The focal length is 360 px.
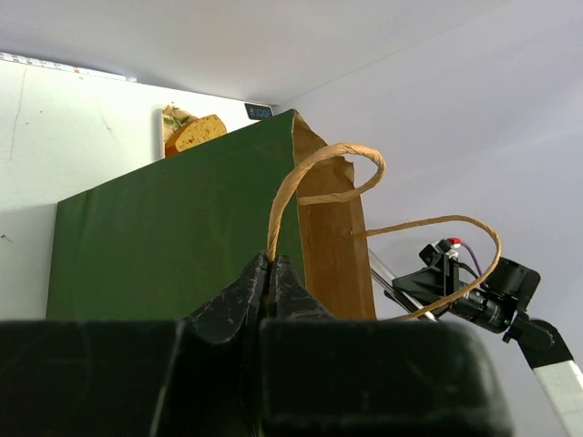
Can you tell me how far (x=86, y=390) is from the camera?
1.19 inches

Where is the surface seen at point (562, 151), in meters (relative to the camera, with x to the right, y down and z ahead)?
(0.497, -0.126, 0.632)

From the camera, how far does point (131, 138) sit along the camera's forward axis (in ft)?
1.49

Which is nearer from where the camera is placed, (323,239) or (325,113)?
(323,239)

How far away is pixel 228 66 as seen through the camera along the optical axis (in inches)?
21.84

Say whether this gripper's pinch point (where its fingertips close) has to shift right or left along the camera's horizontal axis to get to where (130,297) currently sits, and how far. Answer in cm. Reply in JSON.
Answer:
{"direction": "left", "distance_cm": 10.1}

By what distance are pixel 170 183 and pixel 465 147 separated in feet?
2.09

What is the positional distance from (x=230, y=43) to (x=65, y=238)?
330mm

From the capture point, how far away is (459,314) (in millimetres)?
583

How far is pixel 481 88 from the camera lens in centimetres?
66.6

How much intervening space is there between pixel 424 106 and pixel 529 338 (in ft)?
1.49

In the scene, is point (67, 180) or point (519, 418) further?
point (519, 418)

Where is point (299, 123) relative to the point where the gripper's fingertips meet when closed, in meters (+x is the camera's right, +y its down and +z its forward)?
(0.014, -0.077, 0.068)

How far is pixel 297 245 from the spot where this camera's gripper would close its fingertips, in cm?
3.3

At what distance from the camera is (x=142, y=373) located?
0.102ft

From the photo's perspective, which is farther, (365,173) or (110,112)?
(365,173)

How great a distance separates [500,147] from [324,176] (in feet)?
1.77

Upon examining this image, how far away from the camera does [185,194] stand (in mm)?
237

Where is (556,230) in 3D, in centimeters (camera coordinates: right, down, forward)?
(50.8, 1.7, 66.1)

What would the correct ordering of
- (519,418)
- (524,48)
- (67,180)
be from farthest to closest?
(519,418) > (524,48) > (67,180)

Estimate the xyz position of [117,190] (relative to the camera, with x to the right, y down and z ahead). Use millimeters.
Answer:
(-135, -25, 287)

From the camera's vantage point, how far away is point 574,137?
621 mm

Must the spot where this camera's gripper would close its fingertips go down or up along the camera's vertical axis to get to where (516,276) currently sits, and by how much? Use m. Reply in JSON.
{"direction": "down", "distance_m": 0.071}

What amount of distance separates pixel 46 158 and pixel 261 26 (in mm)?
305

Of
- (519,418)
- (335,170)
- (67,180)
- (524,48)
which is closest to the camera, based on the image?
(335,170)

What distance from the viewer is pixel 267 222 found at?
194mm

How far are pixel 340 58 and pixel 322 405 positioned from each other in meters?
0.72
